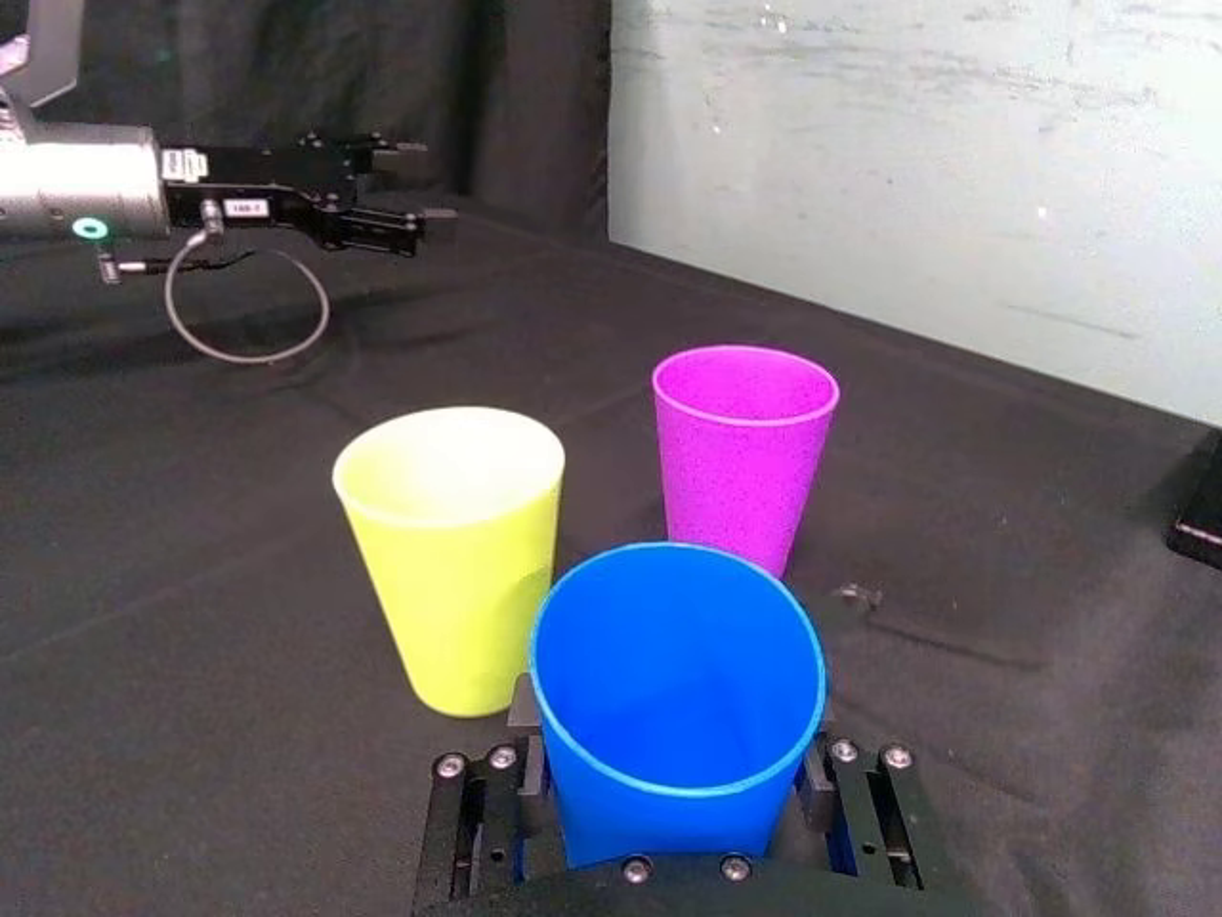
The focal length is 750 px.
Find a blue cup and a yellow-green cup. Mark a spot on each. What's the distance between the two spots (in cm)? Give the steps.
Blue cup: at (676, 660), depth ~ 18.3 cm
Yellow-green cup: at (447, 491), depth ~ 24.2 cm
Gap across the image ~ 7.9 cm
Depth gap = 24.2 - 18.3 = 5.9 cm
Straight-line distance = sqrt(gap across the image**2 + depth gap**2) = sqrt(7.9**2 + 5.9**2) = 9.9 cm
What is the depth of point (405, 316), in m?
0.54
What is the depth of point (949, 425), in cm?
40.9
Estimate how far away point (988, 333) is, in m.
0.74
